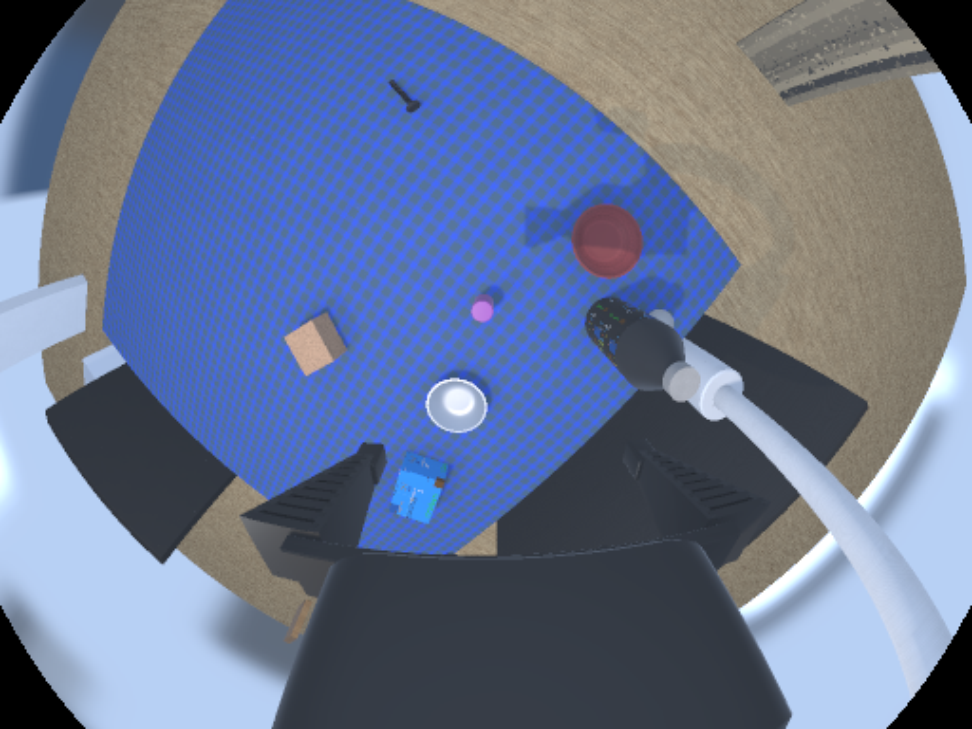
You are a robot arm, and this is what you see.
how much do we translate the arm in the plane perpendicular to the gripper's axis to target the bowl at (606, 242)
Report lengths in m. Round it.
Slide 0.14 metres right and 0.10 metres up.
Which way and how far, horizontally and vertically, to line the fingers up with the spot at pixel (655, 299)? Report lengths in m. Round it.
Move the gripper 0.22 metres right and 0.03 metres up.
The bowl at (456, 405): nearer than 0.57 metres to the end effector's fingertips?
yes
